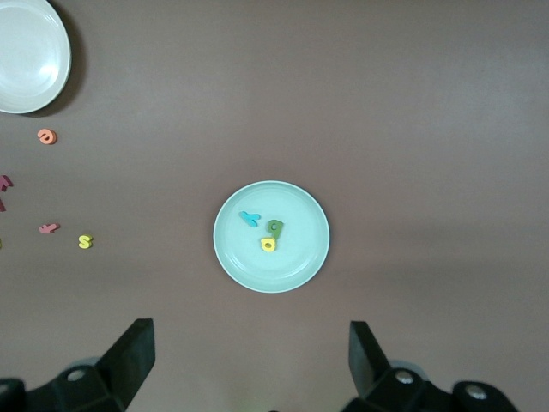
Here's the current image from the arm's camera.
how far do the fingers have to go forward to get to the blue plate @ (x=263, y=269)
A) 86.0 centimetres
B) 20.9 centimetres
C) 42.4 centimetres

C)

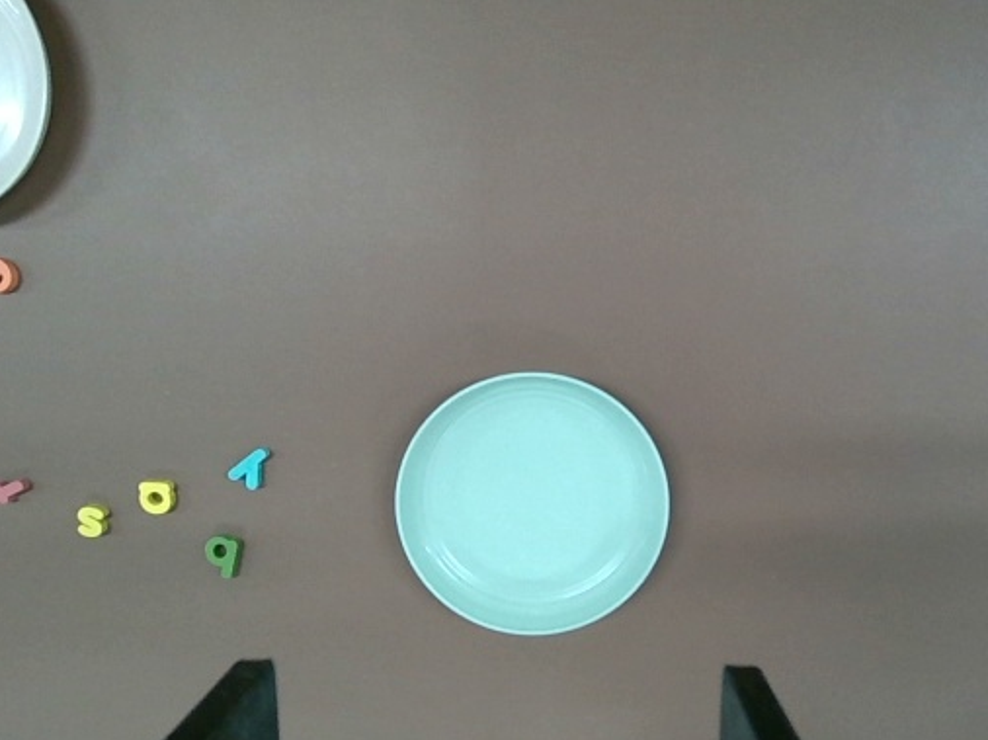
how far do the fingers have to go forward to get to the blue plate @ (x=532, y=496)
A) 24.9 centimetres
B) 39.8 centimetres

B)

